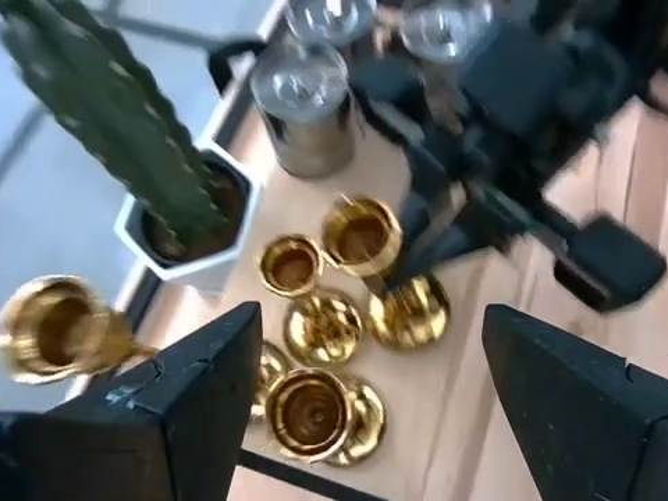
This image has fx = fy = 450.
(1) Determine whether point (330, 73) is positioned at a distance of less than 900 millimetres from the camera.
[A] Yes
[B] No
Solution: A
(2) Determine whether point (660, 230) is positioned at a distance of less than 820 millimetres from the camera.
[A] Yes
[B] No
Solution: A
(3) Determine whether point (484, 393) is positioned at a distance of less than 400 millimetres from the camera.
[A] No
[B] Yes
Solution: A
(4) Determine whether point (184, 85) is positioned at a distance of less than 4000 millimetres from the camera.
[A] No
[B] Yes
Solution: B
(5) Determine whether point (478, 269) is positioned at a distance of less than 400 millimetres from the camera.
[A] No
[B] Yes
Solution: A
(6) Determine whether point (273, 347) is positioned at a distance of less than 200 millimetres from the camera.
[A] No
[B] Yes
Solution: A
